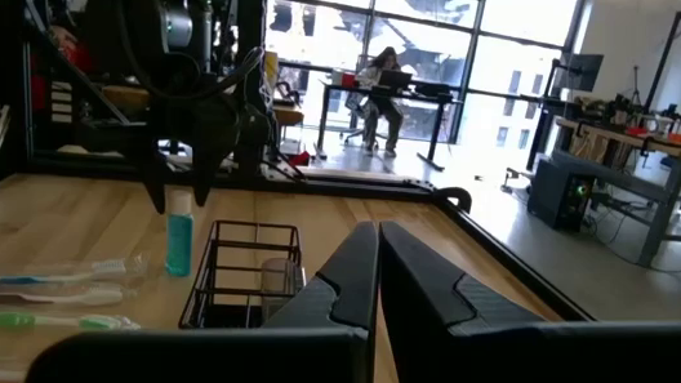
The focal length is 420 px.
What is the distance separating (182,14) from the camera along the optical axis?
1.098 ft

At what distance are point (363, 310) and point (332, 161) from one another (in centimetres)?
355.1

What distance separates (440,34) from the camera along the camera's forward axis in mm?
4298

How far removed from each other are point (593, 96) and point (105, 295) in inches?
172.23

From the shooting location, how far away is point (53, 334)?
13.90 inches

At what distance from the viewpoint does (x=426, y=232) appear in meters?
0.68

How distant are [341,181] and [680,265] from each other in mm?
3149

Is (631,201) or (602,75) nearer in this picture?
(631,201)

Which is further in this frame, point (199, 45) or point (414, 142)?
point (414, 142)

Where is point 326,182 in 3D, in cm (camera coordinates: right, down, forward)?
(-2.6, -1.8, 80.1)

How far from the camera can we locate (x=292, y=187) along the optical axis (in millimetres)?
764

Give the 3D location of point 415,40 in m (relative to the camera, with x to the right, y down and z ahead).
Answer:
(0.786, -1.572, 4.292)

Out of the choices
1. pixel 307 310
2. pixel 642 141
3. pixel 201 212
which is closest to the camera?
pixel 307 310

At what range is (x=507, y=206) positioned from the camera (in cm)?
350.0

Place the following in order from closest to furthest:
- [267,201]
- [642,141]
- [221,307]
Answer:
1. [221,307]
2. [267,201]
3. [642,141]

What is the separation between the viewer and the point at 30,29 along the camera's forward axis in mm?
602

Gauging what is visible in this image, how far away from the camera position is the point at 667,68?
3.65m

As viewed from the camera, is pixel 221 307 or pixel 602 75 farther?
pixel 602 75

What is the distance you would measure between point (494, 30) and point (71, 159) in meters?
4.48

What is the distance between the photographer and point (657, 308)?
2235mm

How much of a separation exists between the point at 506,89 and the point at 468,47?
0.63m

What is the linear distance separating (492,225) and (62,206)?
2880 mm

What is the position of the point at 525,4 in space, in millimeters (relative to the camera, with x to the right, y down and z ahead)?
(1936, -1954, 4255)
